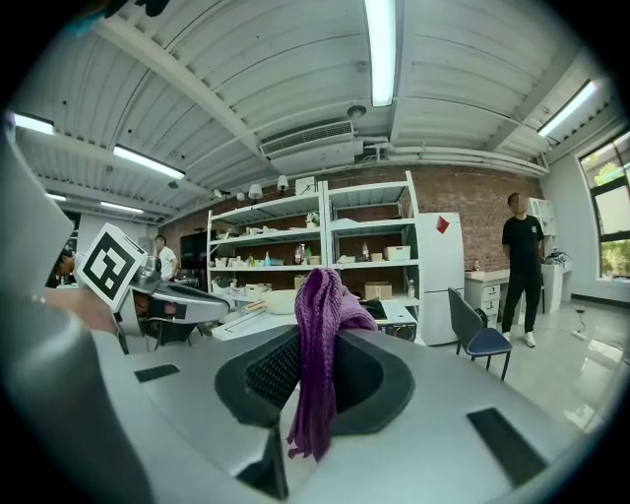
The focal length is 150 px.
Q1. Report the depth value at the spot at pixel 409,185.
A1. 1.37 metres

Q2. Estimate the true distance between the spot at pixel 318,239 and the spot at pixel 431,175.
A2. 2.13 metres

Q3. what is distance of the spot at pixel 183,197 to the camera
A3. 3.14 metres

Q4. Where along the depth axis is the spot at pixel 318,239, counting from the camera?
A4. 2.30 metres

Q5. Please tell me the depth of the spot at pixel 193,186 as seen from the camera.
A5. 2.58 metres

Q6. What distance separates the spot at pixel 374,163 from the camera?
A6. 2.00 metres

Q7. Compute the depth of the spot at pixel 300,274 in camera coordinates.
A7. 2.35 metres

